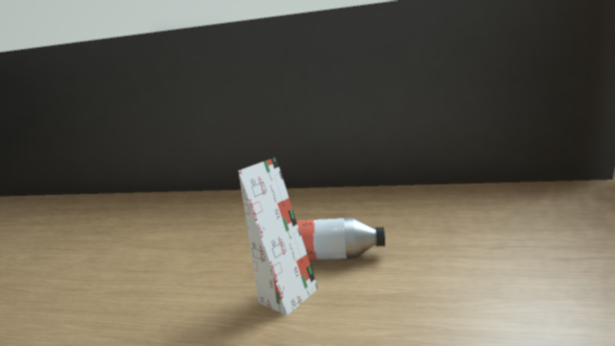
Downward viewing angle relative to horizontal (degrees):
16
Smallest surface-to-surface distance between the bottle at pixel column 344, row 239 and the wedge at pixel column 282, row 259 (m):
0.03
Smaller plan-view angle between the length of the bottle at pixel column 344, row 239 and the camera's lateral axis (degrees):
5
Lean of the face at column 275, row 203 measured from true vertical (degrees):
15
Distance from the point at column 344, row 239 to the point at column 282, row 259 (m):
0.12
